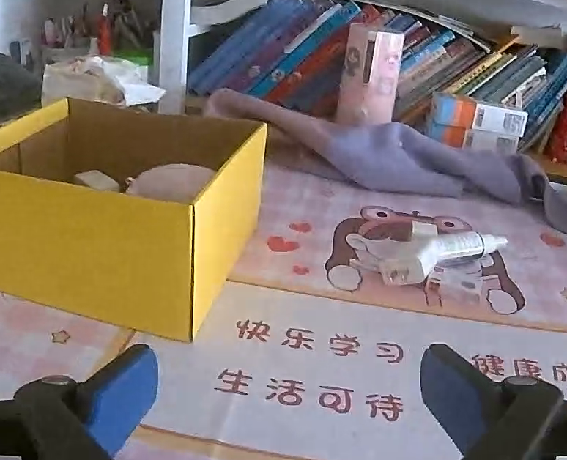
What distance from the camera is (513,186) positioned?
72.2 centimetres

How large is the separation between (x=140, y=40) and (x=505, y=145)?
0.67 metres

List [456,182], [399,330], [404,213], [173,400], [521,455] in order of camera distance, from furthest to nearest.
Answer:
[456,182] > [404,213] > [399,330] > [173,400] > [521,455]

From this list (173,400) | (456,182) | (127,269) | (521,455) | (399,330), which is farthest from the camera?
(456,182)

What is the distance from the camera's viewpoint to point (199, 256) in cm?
39.0

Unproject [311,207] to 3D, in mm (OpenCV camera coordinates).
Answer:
(34, -27, 654)

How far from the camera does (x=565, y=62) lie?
0.77 m

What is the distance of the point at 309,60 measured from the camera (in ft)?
2.76

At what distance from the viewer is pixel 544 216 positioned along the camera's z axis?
71.0 cm

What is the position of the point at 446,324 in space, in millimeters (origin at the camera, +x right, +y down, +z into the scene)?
(145, 84, 469)

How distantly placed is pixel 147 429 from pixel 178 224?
5.43 inches

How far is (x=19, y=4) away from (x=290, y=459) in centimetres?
102.3

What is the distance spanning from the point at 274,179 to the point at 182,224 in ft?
1.19

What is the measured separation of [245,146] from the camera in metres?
0.48

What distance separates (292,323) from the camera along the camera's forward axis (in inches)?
17.75

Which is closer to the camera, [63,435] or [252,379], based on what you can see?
[63,435]

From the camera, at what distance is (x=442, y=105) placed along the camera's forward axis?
0.77 m

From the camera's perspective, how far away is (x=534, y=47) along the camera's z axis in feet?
2.52

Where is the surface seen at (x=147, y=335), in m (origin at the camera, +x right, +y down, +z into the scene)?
(-0.106, 0.083, 0.413)

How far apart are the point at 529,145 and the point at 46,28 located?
3.004ft

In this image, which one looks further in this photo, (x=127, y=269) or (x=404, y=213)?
(x=404, y=213)

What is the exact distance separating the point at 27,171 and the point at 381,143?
1.445ft

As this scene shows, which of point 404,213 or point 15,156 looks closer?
point 15,156
